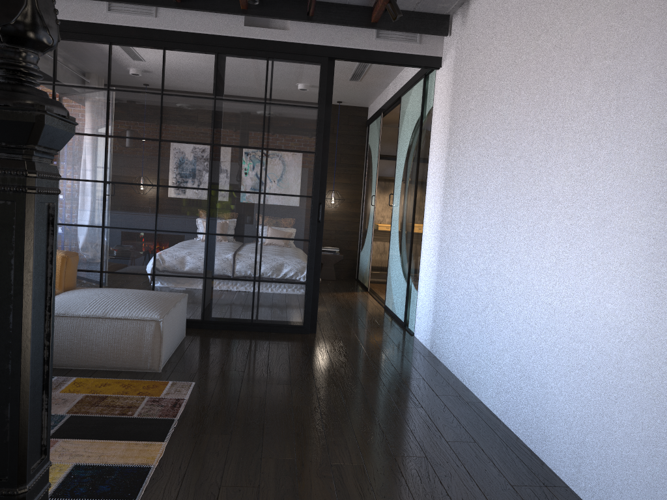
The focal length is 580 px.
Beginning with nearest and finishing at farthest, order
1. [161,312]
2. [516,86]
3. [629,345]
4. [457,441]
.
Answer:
[629,345], [457,441], [516,86], [161,312]

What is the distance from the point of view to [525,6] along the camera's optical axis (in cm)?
324

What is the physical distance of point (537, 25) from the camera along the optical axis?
120 inches

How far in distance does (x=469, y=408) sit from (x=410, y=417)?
1.43 ft

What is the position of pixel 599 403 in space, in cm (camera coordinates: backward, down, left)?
(-227, 59, -105)

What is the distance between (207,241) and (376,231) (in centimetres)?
424

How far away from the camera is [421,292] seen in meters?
5.11

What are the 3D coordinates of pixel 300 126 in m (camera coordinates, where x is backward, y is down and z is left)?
(-4.88, -1.08, 0.28)

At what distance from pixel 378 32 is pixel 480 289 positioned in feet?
8.06

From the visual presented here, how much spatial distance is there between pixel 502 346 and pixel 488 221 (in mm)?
796

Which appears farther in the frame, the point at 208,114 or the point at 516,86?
the point at 208,114

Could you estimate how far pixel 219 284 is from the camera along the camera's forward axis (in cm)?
493

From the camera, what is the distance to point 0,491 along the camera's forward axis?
121 cm

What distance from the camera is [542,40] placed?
2.98 metres

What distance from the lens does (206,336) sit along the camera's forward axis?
4666 millimetres

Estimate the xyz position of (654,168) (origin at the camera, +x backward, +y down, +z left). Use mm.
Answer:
(-2027, -298, -1126)

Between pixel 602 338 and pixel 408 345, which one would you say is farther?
pixel 408 345

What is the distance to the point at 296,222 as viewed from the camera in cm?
495

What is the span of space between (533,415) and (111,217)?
11.9 ft

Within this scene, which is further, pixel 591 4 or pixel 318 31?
pixel 318 31

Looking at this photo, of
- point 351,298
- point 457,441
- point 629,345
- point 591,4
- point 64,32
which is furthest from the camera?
point 351,298

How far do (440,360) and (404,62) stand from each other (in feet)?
8.19

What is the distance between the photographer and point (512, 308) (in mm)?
3155
